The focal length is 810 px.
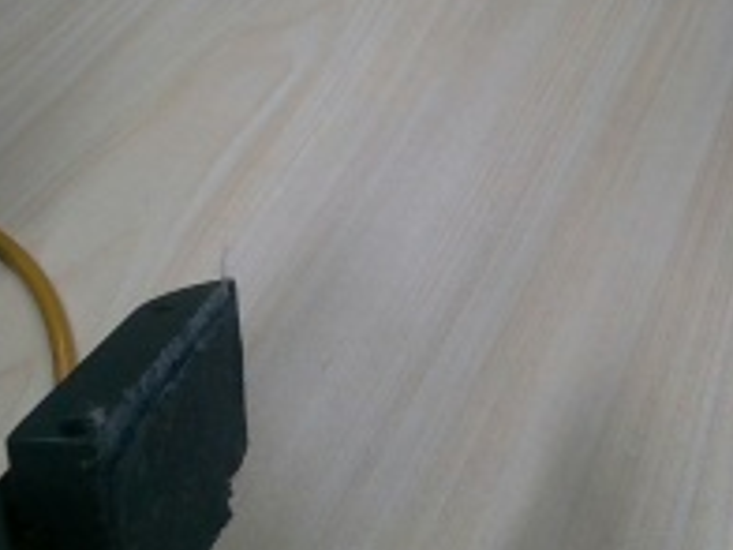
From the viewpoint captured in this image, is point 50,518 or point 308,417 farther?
point 308,417

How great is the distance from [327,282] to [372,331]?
0.061ft

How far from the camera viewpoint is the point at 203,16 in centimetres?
27.1

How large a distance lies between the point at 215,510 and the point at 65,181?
6.65 inches

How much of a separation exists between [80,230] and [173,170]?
1.17 inches

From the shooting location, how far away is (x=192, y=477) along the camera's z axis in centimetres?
8.5

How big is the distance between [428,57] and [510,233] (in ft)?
0.232

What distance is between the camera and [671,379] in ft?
0.595

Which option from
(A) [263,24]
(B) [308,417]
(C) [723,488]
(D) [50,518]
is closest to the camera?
(D) [50,518]

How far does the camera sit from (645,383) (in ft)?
0.597

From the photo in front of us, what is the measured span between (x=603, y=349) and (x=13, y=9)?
0.224 m

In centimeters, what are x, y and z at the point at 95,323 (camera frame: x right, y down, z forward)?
(-6.6, 1.2, 20.9)

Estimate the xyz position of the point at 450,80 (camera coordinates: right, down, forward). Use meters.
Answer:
(0.026, -0.058, 0.242)

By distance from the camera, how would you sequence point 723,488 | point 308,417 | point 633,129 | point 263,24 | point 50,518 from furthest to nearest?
point 263,24 → point 633,129 → point 308,417 → point 723,488 → point 50,518

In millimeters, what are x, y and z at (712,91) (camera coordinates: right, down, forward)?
(101, -54, 228)

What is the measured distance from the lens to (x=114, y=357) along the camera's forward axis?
83 millimetres

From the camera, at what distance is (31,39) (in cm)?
27.3

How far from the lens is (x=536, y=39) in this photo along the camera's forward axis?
0.249m

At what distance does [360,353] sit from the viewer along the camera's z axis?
0.641ft

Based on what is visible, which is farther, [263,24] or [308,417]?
[263,24]

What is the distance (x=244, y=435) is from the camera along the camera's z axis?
0.100m

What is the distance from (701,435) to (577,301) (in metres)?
0.043

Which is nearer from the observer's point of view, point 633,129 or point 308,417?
point 308,417
